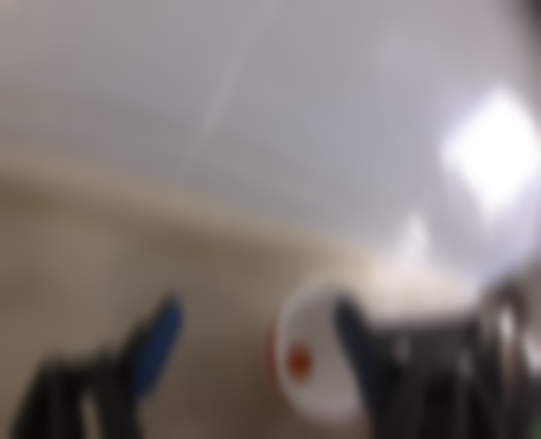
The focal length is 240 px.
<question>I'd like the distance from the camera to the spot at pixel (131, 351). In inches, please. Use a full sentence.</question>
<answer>The spot at pixel (131, 351) sits 2.5 in from the camera.</answer>
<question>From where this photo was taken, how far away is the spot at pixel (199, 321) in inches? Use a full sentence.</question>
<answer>The camera sees the spot at pixel (199, 321) at a depth of 5.7 in.</answer>
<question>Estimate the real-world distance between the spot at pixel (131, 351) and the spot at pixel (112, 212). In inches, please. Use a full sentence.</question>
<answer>Taking depth into account, the spot at pixel (131, 351) and the spot at pixel (112, 212) are 4.1 in apart.</answer>
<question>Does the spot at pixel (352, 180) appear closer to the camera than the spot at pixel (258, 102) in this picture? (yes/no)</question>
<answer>No</answer>
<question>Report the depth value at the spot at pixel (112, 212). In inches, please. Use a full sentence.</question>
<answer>From the lens, the spot at pixel (112, 212) is about 5.3 in away.</answer>
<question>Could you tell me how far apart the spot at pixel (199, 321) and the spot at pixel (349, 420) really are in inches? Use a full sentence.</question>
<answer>The spot at pixel (349, 420) lies at a distance from the spot at pixel (199, 321) of about 6.4 in.</answer>
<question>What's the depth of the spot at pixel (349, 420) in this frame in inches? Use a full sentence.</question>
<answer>The spot at pixel (349, 420) appears at a camera distance of 5.9 in.</answer>
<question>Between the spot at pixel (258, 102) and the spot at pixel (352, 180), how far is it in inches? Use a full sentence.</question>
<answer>A string stretched from the spot at pixel (352, 180) to the spot at pixel (258, 102) would measure 3.5 in.</answer>
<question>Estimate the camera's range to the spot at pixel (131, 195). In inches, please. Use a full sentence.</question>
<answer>The spot at pixel (131, 195) has a depth from the camera of 5.3 in.</answer>
